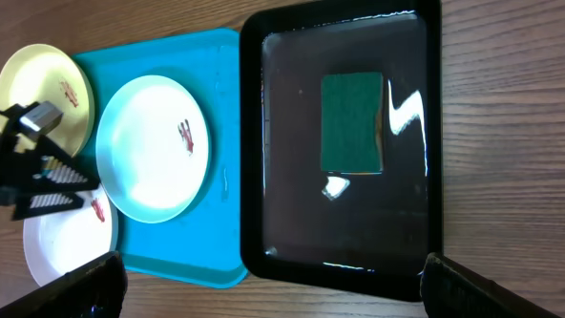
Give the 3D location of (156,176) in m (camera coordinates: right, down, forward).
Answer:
(-0.167, 0.023, 0.403)

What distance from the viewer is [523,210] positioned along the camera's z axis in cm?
26.6

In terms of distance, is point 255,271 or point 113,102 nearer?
point 255,271

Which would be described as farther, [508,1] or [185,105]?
[185,105]

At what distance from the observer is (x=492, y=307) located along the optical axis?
0.067 m

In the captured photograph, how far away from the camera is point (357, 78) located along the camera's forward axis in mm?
283

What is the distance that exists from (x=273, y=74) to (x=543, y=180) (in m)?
0.265

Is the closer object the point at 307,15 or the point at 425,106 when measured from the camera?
the point at 425,106

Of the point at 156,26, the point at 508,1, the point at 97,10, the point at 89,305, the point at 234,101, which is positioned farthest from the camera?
the point at 97,10

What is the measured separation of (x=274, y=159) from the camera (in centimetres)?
34.3

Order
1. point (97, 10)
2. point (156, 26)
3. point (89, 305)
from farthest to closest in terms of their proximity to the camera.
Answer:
1. point (97, 10)
2. point (156, 26)
3. point (89, 305)

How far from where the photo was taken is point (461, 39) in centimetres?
28.1

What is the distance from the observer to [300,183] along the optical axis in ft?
1.091

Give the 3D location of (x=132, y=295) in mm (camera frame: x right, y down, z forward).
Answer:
(-212, 193, 429)

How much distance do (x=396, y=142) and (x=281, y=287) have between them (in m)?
0.199

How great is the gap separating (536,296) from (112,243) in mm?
462

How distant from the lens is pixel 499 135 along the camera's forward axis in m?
0.271

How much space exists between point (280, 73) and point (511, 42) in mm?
211

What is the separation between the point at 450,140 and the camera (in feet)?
0.935

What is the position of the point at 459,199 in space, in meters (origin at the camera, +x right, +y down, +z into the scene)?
(0.159, 0.036, 0.283)

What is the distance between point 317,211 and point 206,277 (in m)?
0.158

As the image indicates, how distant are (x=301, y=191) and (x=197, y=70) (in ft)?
0.653

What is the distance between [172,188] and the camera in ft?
1.294
